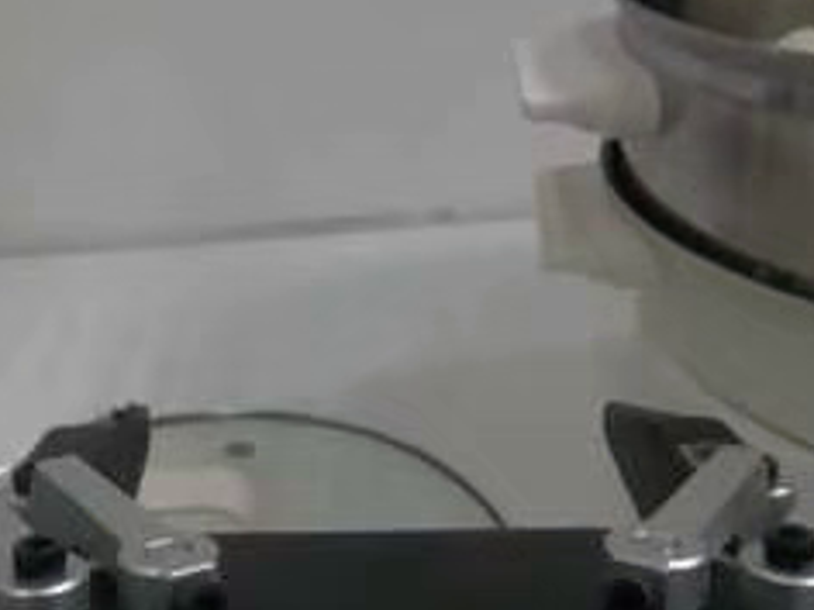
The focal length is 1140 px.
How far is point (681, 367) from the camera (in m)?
0.40
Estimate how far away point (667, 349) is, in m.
0.41
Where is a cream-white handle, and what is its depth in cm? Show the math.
Pixel: (581, 80)
Endpoints: (523, 95), (645, 71)
Apparent size = √((645 − 523)² + (95 − 71)²) = 124 px
Actual size ≈ 4.1 cm
Depth = focal length × actual size / apparent size = 1140 × 4.1 / 124 = 37.7 cm
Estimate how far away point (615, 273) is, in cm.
40.8
